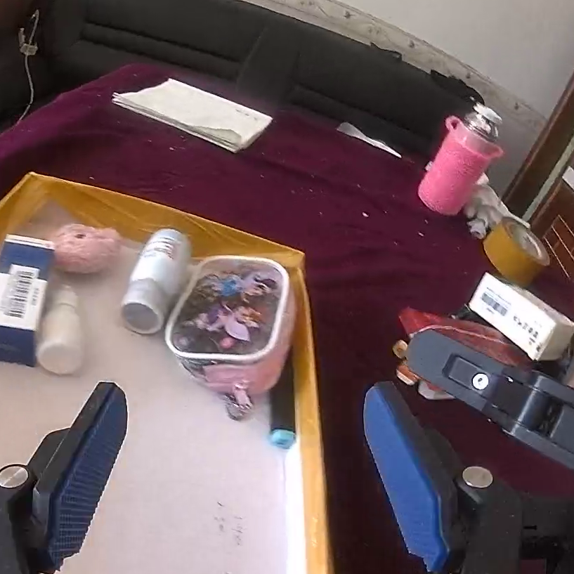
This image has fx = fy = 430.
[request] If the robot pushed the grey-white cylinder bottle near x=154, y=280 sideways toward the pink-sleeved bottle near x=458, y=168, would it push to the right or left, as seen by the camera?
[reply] right
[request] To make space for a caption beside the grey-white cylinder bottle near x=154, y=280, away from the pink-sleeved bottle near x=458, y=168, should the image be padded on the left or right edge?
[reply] left
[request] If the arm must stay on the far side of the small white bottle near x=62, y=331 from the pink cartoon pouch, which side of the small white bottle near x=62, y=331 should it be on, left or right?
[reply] left
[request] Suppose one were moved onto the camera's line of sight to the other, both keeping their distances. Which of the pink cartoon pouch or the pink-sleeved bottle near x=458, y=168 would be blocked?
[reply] the pink-sleeved bottle
